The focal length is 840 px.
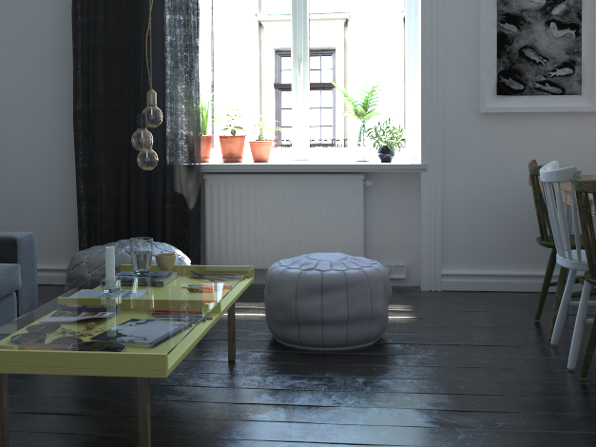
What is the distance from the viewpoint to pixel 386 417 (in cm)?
298

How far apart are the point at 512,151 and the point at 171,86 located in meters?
2.09

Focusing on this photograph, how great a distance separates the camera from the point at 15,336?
9513 mm

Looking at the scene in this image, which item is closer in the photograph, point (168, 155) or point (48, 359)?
point (48, 359)

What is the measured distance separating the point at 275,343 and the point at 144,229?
1581 mm

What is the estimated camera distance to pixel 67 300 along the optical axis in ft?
31.3

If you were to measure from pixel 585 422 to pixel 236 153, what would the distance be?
9.93 feet

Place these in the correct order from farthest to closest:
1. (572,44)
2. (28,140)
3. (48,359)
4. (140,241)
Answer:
1. (28,140)
2. (572,44)
3. (140,241)
4. (48,359)

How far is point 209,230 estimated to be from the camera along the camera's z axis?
528cm

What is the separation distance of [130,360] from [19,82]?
11.4 ft

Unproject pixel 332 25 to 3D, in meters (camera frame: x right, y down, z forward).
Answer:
(0.23, -1.32, 5.49)

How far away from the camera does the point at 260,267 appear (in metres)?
5.26

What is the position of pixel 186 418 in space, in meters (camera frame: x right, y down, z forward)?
(-0.39, 0.68, 2.97)

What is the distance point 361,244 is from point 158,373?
2.97 m

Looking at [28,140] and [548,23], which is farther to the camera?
[28,140]

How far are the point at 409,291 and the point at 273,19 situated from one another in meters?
2.01

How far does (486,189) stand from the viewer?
502cm

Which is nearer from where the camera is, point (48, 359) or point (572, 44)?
point (48, 359)

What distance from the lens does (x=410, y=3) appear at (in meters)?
5.40

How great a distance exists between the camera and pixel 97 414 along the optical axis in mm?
3028

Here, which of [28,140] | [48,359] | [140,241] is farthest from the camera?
[28,140]

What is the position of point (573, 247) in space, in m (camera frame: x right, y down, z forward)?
(1.29, 0.11, 3.92)

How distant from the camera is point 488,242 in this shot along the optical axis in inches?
199
